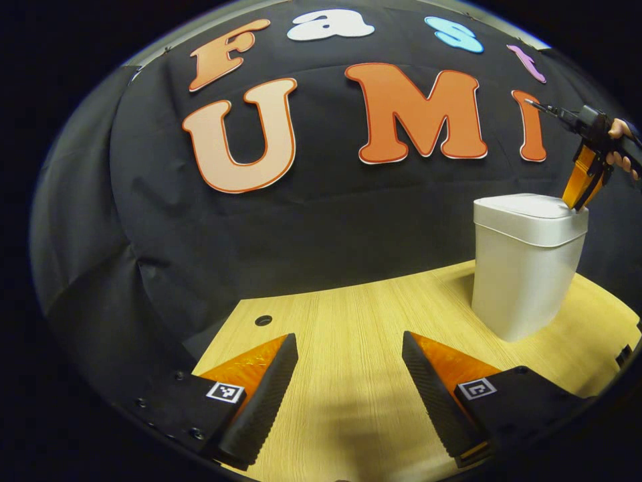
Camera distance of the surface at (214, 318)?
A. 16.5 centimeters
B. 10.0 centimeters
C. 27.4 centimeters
C
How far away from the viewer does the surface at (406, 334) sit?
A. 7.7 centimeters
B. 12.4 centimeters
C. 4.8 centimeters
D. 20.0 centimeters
B
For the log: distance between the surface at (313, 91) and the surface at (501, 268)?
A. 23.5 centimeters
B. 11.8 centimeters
A
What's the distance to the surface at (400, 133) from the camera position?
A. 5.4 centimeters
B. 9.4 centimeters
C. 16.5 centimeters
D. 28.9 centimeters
C
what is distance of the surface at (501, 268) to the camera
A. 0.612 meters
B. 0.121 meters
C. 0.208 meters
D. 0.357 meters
B
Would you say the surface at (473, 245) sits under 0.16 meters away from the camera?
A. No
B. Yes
A
